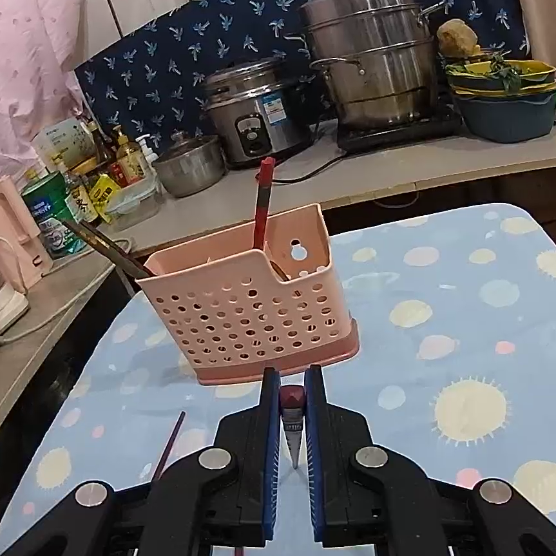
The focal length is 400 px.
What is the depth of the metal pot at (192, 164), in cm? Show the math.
Physical size ≈ 17.7 cm
Opposite edges: (158, 176), (220, 145)
Apparent size = √((220 − 158)² + (176 − 145)²) = 69 px
Distance from the camera = focal length × physical size / apparent size = 400 × 17.7 / 69 = 102.6 cm
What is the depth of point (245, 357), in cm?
40.6
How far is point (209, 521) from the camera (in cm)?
6.4
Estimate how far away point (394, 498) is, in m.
0.06
